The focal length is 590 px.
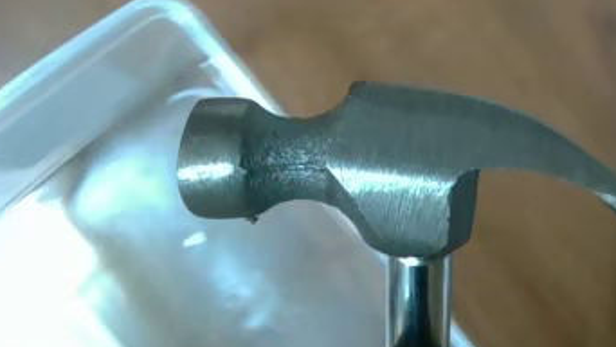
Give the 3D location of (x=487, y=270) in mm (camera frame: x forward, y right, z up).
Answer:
(374, 119, -65)

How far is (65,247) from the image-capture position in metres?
0.385

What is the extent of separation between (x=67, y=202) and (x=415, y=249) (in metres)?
0.346

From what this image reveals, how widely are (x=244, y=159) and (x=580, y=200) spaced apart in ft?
1.149

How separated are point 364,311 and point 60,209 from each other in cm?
19.8

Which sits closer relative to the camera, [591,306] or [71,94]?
[71,94]

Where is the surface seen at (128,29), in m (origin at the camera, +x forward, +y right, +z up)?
(0.281, -0.079, 0.065)

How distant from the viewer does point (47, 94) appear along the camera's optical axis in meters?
0.294

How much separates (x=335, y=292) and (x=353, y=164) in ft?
1.032

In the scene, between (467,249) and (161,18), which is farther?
(467,249)

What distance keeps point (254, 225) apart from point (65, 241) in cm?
11.4

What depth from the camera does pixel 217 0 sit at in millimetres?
377

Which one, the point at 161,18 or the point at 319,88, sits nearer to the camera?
the point at 161,18

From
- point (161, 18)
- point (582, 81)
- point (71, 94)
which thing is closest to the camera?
point (161, 18)

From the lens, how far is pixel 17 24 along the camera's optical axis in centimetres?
38.2

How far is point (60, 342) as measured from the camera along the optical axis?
0.386m

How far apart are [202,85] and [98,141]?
0.072 metres

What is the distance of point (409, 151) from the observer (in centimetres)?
7.4

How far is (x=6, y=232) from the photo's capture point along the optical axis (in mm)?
385

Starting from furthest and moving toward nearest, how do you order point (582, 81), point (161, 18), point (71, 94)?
point (582, 81)
point (71, 94)
point (161, 18)

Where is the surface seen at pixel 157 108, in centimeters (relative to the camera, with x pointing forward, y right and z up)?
(38.0, -9.0, 4.0)

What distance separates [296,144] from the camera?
0.076m

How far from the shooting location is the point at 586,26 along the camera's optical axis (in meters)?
0.367
